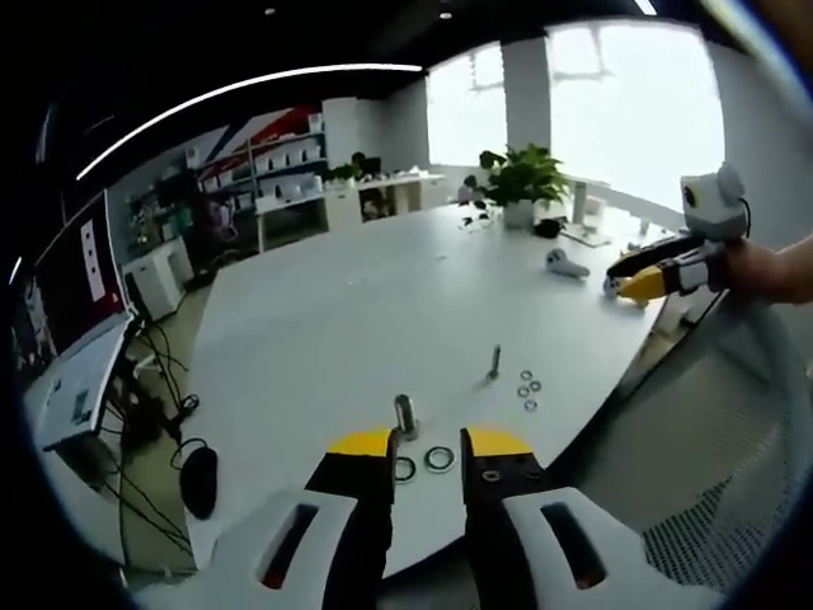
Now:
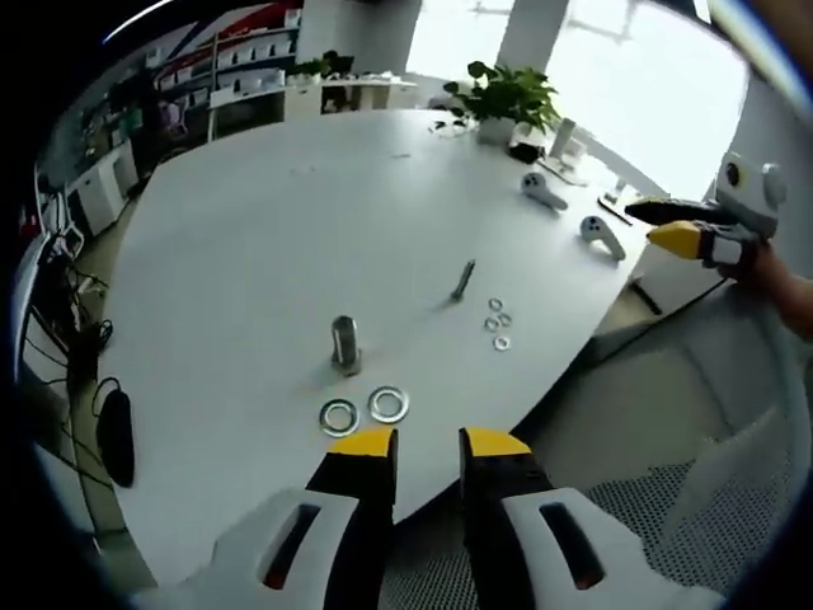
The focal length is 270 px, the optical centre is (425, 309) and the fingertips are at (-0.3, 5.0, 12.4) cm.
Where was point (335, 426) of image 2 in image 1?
[398, 476]
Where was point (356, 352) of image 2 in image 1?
[413, 422]
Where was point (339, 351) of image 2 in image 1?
[402, 421]
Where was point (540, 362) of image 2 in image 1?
[566, 416]
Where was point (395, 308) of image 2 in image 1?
[443, 387]
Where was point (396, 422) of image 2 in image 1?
[446, 471]
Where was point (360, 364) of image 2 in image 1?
[417, 430]
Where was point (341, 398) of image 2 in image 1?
[403, 456]
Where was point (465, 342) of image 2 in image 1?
[502, 408]
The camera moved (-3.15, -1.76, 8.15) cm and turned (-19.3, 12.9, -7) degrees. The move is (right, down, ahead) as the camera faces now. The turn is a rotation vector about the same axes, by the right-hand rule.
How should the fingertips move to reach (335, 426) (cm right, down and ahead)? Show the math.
Same point in image 1: (398, 476)
Lens distortion: too large to triangulate
Depth ≈ 21.2 cm
Right of the camera ≈ -7.9 cm
Down from the camera ≈ 10.2 cm
From the fingertips = (right, down, depth) - fingertips = (-7.9, 10.2, 21.2) - (-0.3, 5.0, 12.4) = (-7.6, 5.2, 8.8) cm
Between the fingers? no
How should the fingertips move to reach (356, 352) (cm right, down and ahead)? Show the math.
Same point in image 1: (413, 422)
Lens distortion: too large to triangulate
Depth ≈ 22.8 cm
Right of the camera ≈ -6.0 cm
Down from the camera ≈ 3.7 cm
From the fingertips = (right, down, depth) - fingertips = (-6.0, 3.7, 22.8) - (-0.3, 5.0, 12.4) = (-5.7, -1.3, 10.4) cm
Between the fingers? no
